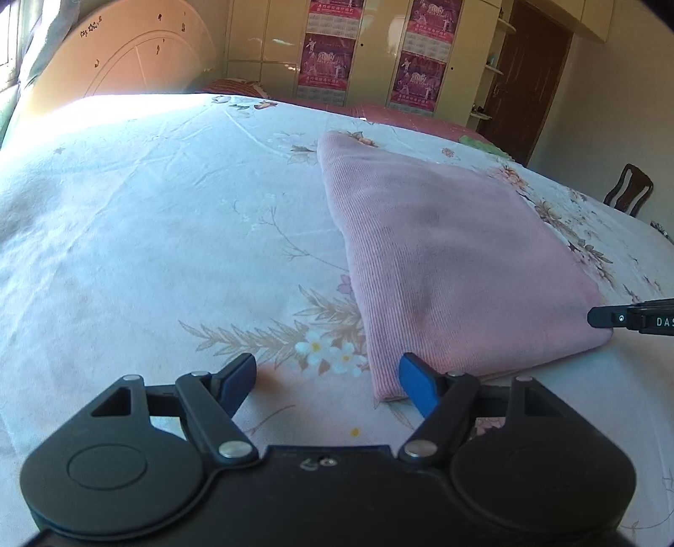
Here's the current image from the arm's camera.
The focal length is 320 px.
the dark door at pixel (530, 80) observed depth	224.3 cm
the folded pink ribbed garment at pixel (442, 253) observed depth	19.9 cm
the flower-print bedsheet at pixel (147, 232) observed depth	21.7 cm
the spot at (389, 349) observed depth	15.7 cm
